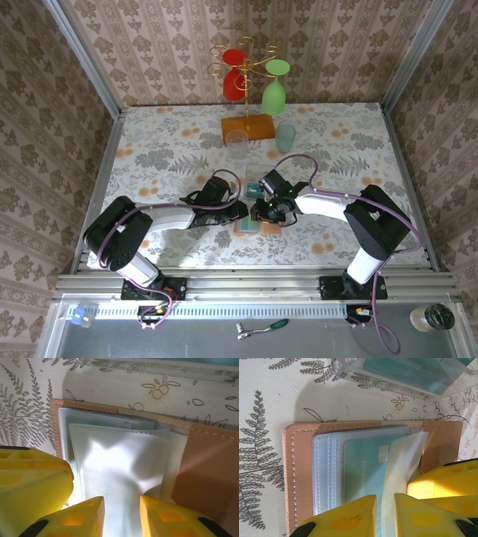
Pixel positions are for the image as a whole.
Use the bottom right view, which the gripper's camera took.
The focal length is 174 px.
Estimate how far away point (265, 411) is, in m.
0.072
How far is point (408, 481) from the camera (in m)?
0.133
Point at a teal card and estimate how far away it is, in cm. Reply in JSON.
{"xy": [365, 465], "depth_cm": 9.8}
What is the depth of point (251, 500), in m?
0.075
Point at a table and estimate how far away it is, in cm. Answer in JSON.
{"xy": [273, 390], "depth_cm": 7.3}
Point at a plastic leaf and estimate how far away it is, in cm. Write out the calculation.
Pixel: (403, 461)
Edge pixels: (382, 536), (411, 434)
Apparent span = sqrt((411 - 382)**2 + (536 - 434)**2) = 106 px
Physical span ~ 7.4 cm
Distance = focal length * physical span / apparent span = 174 * 7.4 / 106 = 12.1 cm
